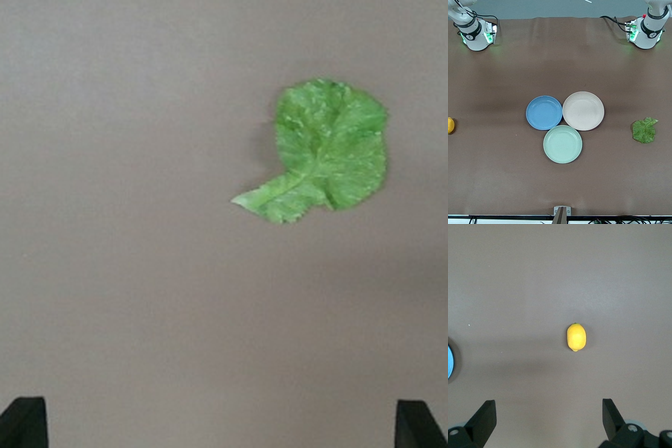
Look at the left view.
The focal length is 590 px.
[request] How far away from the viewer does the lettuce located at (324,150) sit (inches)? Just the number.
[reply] 22.5
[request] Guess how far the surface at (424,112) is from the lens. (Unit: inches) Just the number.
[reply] 22.4
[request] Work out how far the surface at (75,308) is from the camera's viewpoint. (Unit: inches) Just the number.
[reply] 25.1
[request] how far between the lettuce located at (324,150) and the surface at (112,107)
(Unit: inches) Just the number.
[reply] 8.4
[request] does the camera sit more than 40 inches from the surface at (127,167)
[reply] no
